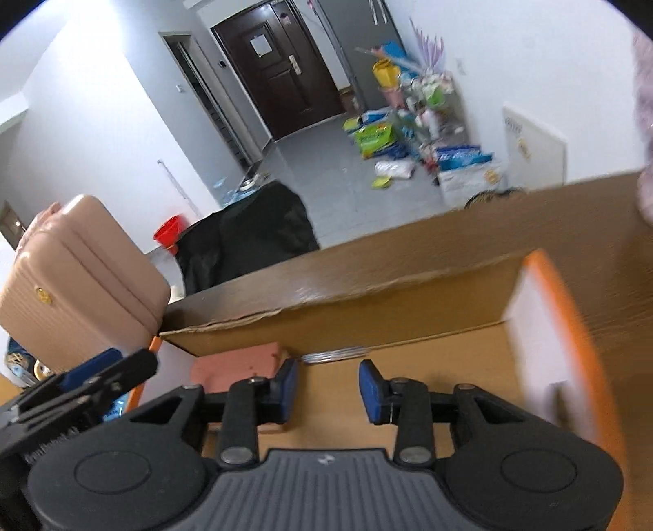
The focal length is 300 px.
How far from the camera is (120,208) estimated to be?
7.918 ft

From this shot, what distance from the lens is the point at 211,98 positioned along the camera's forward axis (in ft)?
9.17

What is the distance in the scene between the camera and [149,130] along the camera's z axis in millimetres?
1925

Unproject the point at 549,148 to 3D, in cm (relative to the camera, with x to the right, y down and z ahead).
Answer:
(69.2, -45.6, 67.9)

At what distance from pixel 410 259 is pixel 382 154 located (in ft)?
7.45

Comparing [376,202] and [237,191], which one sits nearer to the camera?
[376,202]

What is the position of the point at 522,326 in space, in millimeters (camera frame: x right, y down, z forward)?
(136, 23, 180)

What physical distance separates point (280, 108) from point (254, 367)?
4.49 m

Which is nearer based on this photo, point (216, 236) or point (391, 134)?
point (216, 236)

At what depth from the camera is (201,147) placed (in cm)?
241.4

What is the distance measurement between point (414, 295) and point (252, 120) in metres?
4.39

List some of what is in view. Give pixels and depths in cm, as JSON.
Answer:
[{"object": "sponge", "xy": [240, 363], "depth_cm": 25.1}, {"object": "bare box floor", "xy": [428, 367], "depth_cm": 21.4}]

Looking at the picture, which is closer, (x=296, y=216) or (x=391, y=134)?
(x=296, y=216)

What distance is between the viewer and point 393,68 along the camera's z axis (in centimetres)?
174.4

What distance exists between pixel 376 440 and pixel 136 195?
300.2cm

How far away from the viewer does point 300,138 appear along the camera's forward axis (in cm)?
364.7

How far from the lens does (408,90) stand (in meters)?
1.43

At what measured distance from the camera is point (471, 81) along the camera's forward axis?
41.35 inches
